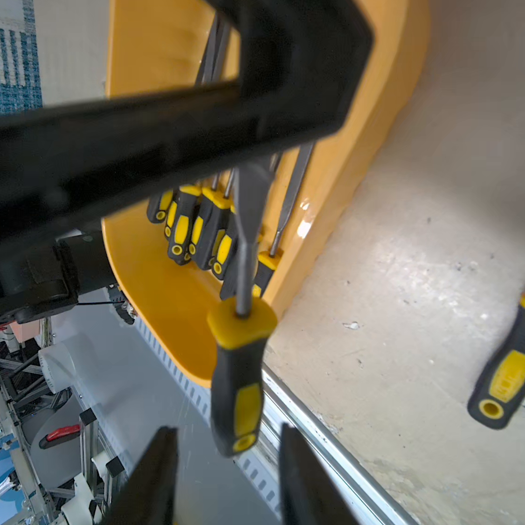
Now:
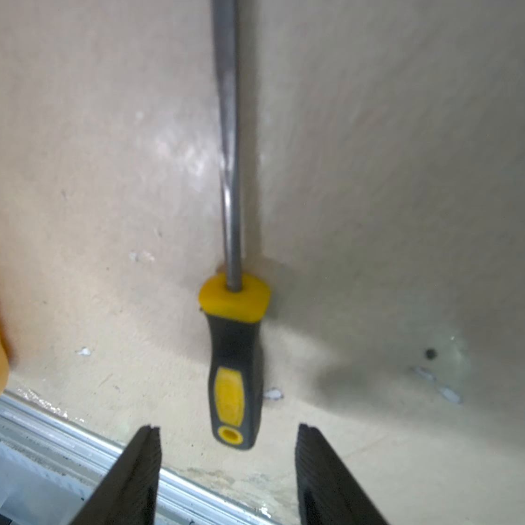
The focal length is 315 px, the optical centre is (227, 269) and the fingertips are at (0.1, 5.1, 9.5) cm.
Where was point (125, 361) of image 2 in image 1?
[386, 341]
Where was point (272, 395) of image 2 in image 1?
out of view
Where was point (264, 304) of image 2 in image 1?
out of view
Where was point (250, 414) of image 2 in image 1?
[519, 397]
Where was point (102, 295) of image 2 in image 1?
[406, 287]
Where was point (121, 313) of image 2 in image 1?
[415, 303]
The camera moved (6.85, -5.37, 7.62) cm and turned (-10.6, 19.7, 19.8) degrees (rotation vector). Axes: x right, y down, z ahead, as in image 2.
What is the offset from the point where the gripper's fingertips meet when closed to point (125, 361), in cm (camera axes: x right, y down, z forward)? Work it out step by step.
In image 1: (386, 341)
Lens distortion: small
Without the rotation = (386, 341) rotated by (10.6, -19.7, -19.8) degrees = (270, 244)
Shift in x = 270 - 125 = 145 px
Pixels from centre = 270 - 227 = 43 px
Depth = (focal length * move right - pixels from centre * move ahead) / shift = (315 * 6.85 - 43 * 7.62) / 145 = (2157.75 - 327.66) / 145 = 1830.09 / 145 = 12.6 cm
Right of the camera: about -4.1 cm
Down from the camera: about 3.4 cm
From the fingertips = (right, down, depth) - fingertips = (-4.1, 3.4, 12.6) - (0.1, 5.1, 9.5) = (-4.2, -1.7, 3.1) cm
Would the fingertips close on that exact spot? no
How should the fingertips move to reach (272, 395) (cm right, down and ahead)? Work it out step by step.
In image 1: out of view, so can't triangulate
Depth: about 10.7 cm
Right of the camera: about 1.5 cm
Down from the camera: about 4.0 cm
From the fingertips = (right, down, depth) - fingertips = (1.5, 4.0, 10.7) - (0.1, 5.1, 9.5) = (1.4, -1.1, 1.2) cm
Would the fingertips close on that exact spot? no
